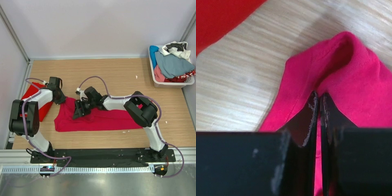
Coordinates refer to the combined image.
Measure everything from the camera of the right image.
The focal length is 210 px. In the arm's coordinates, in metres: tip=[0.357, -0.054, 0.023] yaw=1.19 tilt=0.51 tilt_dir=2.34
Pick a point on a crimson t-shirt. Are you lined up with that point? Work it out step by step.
Crimson t-shirt: at (368, 86)
Spot straight below the gripper: (317, 89)
Offset right in the picture ≈ 0.037 m
Offset up in the picture ≈ 0.002 m
Picture right, in the arm's axes = (cos(yaw), sin(yaw)) = (cos(1.19), sin(1.19)) = (0.372, 0.928)
Picture up, in the arm's axes = (-sin(yaw), cos(yaw)) = (-0.928, 0.372)
Move = offset right × picture right + offset up × picture up = 0.037 × (0.372, 0.928) + 0.002 × (-0.928, 0.372) = (0.012, 0.035) m
Goal = tip + move = (0.357, -0.054) + (0.012, 0.035) = (0.369, -0.019) m
Length of the move = √(0.012² + 0.035²) = 0.037 m
Lined up (within 0.02 m)? 0.037 ≥ 0.02, so no
